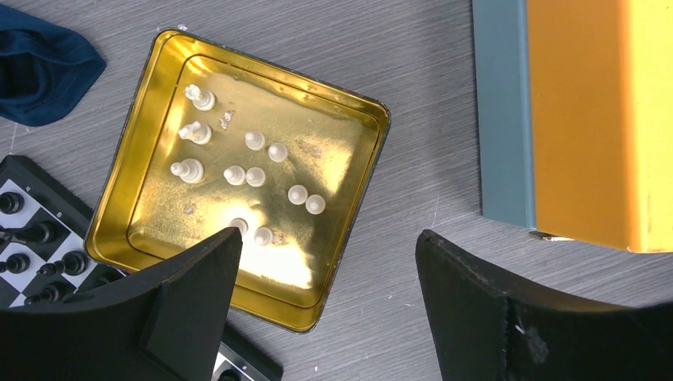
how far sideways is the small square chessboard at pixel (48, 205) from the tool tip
left 220 millimeters
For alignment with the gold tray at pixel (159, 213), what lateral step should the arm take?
left 138 millimeters
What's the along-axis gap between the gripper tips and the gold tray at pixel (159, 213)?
~87 millimeters
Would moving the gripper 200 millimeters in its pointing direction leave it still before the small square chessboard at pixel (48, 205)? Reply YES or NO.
NO
